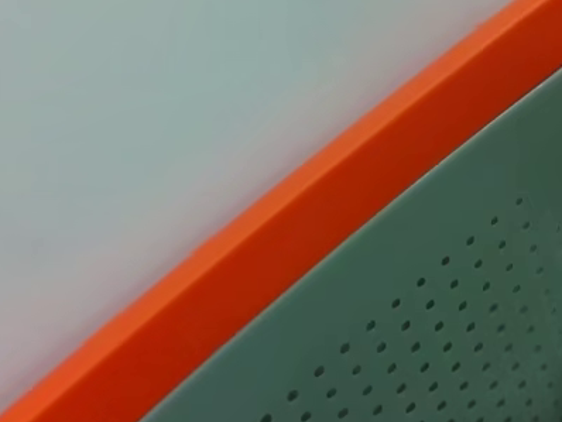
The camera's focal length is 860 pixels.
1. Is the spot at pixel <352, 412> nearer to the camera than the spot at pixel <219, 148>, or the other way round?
the spot at pixel <219, 148>
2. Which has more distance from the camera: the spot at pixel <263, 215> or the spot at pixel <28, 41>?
the spot at pixel <263, 215>
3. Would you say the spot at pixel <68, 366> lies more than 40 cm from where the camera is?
no
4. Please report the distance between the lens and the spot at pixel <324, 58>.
22.4 cm
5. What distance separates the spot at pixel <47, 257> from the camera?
20.3 cm
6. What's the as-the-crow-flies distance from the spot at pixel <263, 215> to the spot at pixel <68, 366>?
5.8 cm
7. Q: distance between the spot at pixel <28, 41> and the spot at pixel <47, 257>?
5.1 cm
